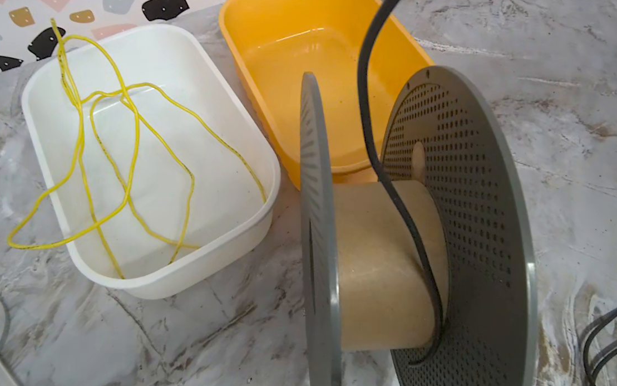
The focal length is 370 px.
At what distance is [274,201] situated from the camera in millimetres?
277

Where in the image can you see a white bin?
(206,270)

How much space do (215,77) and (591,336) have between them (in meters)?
0.371

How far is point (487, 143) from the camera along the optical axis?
0.472ft

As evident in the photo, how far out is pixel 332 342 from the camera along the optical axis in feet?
0.407

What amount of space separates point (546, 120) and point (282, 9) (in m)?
0.309

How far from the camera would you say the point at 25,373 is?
269 millimetres

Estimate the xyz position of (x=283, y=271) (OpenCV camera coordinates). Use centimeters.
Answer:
(-2.2, 6.5, 31.8)

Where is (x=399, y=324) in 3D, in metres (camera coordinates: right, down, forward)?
(0.043, 0.059, 0.176)

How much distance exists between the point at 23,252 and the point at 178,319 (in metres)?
0.157

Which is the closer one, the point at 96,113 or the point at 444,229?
the point at 444,229

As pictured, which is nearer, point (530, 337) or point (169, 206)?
point (530, 337)

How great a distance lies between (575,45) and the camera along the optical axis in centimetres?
47.7

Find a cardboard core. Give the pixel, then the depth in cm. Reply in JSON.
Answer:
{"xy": [379, 265], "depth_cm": 17.2}

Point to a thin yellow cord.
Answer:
(137, 143)

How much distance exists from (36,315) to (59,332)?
0.085ft

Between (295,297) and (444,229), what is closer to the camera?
(444,229)

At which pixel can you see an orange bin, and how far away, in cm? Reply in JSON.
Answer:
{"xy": [321, 39], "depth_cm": 46.8}

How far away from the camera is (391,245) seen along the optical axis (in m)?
0.176

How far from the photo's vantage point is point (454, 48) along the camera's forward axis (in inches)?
18.52

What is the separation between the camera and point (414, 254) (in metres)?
0.175
